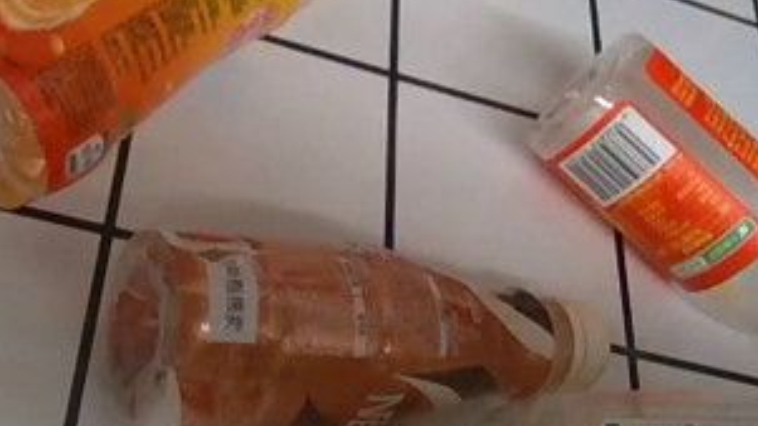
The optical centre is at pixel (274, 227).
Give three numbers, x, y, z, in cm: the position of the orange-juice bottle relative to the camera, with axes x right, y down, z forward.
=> (-4.3, -6.1, 29.7)
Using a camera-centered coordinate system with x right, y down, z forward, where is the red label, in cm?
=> (15.4, -0.9, 35.2)
